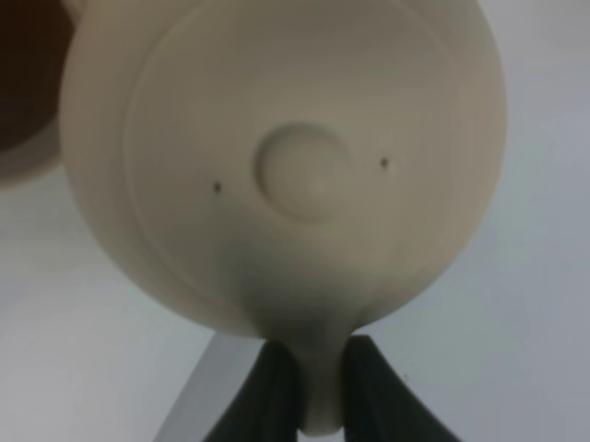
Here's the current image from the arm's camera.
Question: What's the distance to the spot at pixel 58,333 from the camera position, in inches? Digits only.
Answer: 10.7

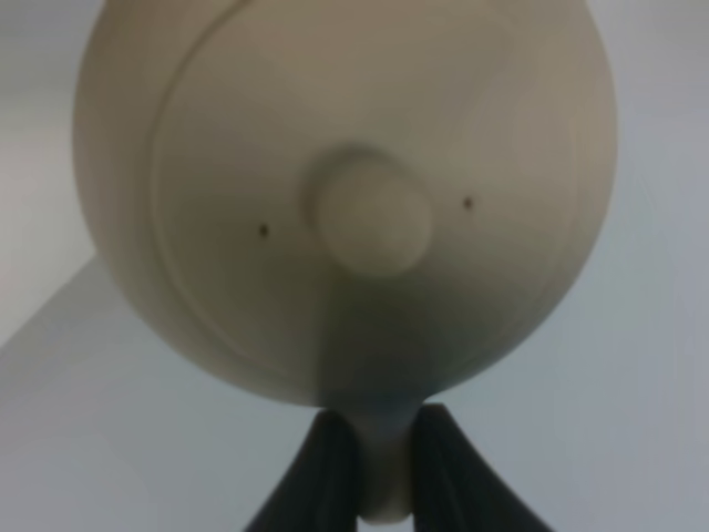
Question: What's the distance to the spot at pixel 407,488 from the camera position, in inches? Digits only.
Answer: 4.4

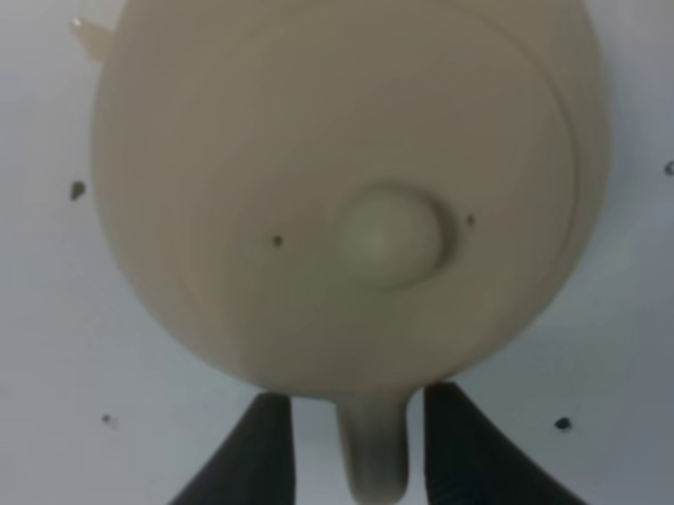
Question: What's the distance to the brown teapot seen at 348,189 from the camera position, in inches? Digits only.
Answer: 4.0

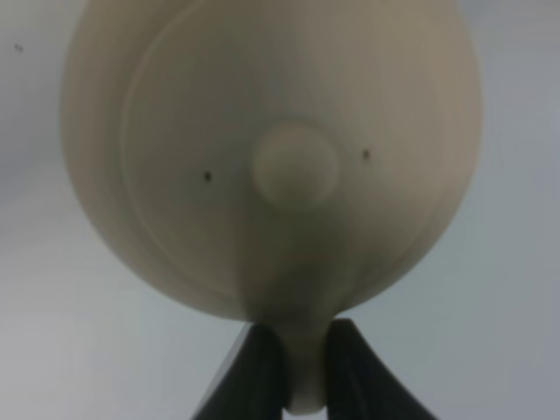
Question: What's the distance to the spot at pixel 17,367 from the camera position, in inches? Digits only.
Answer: 10.9

